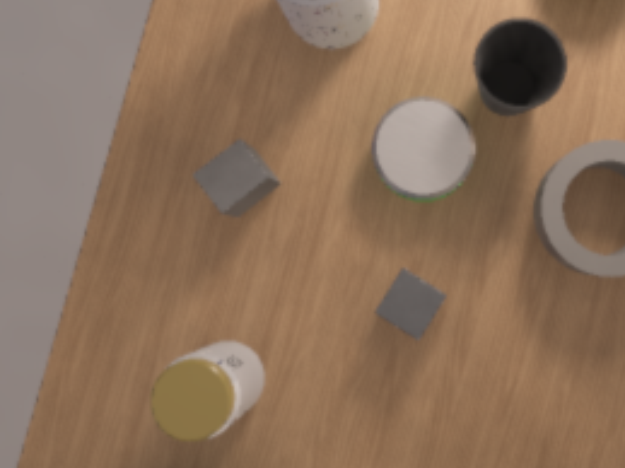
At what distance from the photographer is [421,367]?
692 mm

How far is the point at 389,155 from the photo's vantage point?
666mm

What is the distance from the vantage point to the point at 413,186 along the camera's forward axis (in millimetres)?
662

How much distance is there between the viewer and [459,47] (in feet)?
2.282

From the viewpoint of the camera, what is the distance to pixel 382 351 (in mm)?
697
